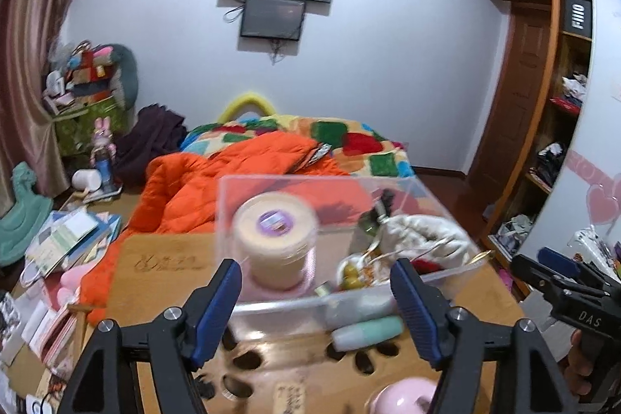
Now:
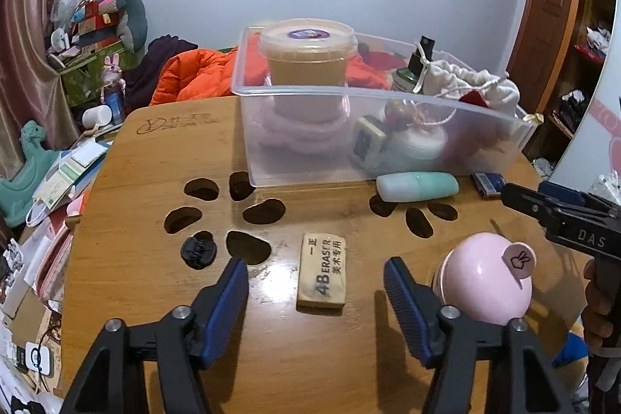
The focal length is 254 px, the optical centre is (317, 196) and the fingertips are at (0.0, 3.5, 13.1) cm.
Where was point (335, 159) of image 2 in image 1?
[300, 318]
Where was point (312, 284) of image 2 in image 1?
out of view
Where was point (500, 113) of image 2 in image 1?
[444, 271]
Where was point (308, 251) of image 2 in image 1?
[278, 395]
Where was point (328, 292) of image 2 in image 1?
out of view
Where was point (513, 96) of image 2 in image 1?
[462, 249]
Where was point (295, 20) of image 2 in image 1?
[267, 195]
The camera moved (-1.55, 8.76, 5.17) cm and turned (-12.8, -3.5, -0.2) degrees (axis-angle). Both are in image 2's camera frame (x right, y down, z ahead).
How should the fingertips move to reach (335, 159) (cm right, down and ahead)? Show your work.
In image 1: (300, 318)
Lens distortion: too large to triangulate
Depth by eye ≈ 16.1 cm
Right of the camera = (x − centre x) × depth / focal length = (335 − 317) × 16.1 / 254 = 1.1 cm
Down from the camera = (y − centre y) × depth / focal length = (159 − 196) × 16.1 / 254 = -2.3 cm
Offset = (right, down, depth) − fingertips = (1.1, -2.3, 16.1) − (0.0, 3.5, 13.1) = (1.1, -5.8, 3.0) cm
Would closing now pinch that exact spot? no
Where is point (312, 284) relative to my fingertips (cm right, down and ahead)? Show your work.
In image 1: out of view, so can't triangulate
Depth by eye ≈ 11.7 cm
Right of the camera = (x − centre x) × depth / focal length = (312 − 317) × 11.7 / 254 = -0.2 cm
Down from the camera = (y − centre y) × depth / focal length = (284 − 196) × 11.7 / 254 = 4.1 cm
Offset = (right, down, depth) − fingertips = (-0.2, 4.1, 11.7) − (0.0, 3.5, 13.1) = (-0.2, 0.6, -1.4) cm
Would closing now pinch that exact spot? yes
